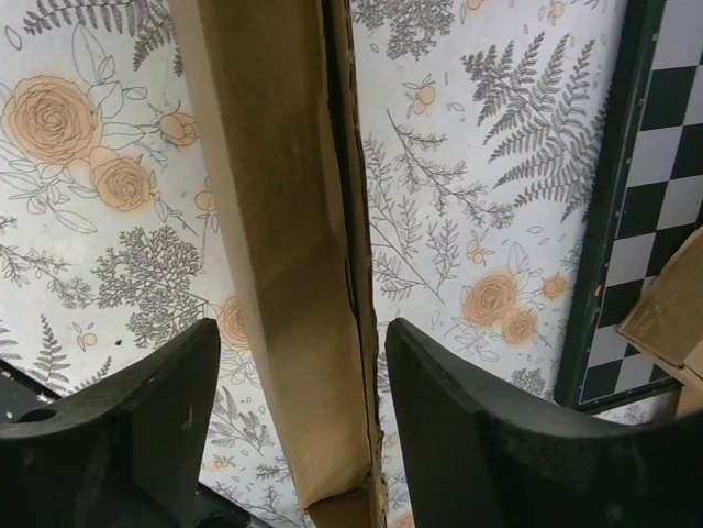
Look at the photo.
Query: To tow the chequered board at (x=699, y=136) closer to the centre of the photo, which side of it should the rope be tied to, right or left? Format: JSON
Result: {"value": "left"}
Query: A puck slides from the box at (x=692, y=323) horizontally toward the right border of the image. Will it go over the image's central vertical line? Format: JSON
Result: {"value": "no"}
